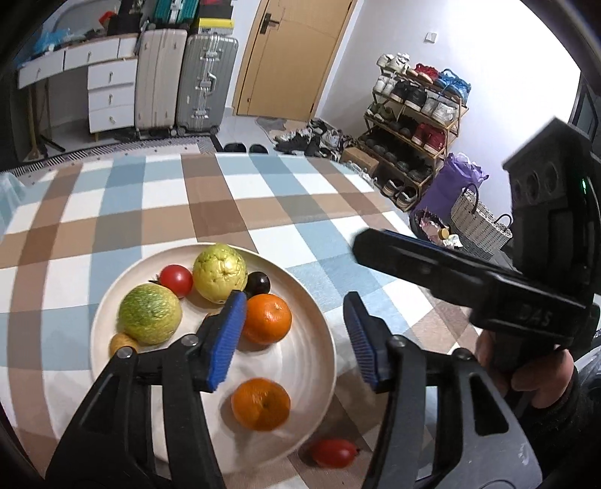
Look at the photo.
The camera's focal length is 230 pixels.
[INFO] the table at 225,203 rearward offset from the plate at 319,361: 134 millimetres.
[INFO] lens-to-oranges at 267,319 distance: 166 millimetres.
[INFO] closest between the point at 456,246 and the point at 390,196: The point at 456,246.
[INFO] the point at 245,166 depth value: 393 millimetres.
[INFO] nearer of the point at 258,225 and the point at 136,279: The point at 136,279.
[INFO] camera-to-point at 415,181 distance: 1364 millimetres.
